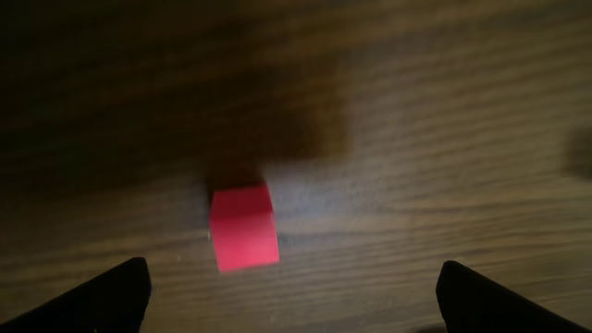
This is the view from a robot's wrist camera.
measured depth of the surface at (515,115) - 16.1cm
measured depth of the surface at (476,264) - 18.3cm
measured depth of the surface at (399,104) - 14.9cm
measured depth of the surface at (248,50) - 12.8cm
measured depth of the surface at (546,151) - 17.0cm
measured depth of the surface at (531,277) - 19.5cm
